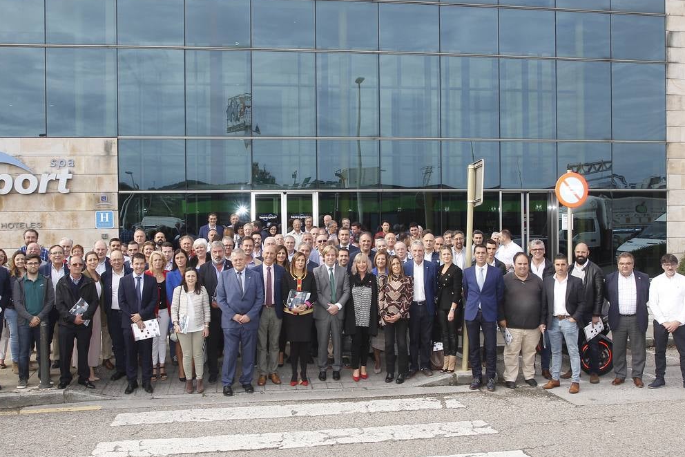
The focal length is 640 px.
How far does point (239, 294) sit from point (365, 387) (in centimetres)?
216

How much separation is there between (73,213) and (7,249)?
176 centimetres

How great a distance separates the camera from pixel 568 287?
854 cm

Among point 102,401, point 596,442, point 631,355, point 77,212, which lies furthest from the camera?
point 77,212

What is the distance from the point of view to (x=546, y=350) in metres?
9.14

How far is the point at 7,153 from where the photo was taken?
15723 millimetres

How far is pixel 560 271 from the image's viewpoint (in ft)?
28.4

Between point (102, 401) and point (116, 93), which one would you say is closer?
point (102, 401)

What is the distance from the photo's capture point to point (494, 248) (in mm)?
9751

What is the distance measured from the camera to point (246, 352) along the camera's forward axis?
8649 mm

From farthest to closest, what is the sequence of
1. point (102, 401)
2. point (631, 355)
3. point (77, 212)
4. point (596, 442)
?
point (77, 212) → point (631, 355) → point (102, 401) → point (596, 442)

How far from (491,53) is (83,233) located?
1180cm

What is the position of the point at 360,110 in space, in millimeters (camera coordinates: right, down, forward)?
(494, -3170, 17082)

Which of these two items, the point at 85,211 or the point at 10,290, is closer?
the point at 10,290

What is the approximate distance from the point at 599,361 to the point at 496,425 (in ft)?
9.37

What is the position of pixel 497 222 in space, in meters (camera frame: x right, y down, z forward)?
(4.27, -0.15, 17.50)

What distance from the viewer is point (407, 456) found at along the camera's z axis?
6.02 m

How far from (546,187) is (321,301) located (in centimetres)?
1063

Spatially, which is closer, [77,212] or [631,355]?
[631,355]

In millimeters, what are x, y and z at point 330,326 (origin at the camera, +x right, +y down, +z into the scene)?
(-173, 1415, 9209)

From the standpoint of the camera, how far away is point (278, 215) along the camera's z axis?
652 inches

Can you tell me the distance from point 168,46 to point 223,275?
988 cm

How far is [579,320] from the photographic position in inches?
334
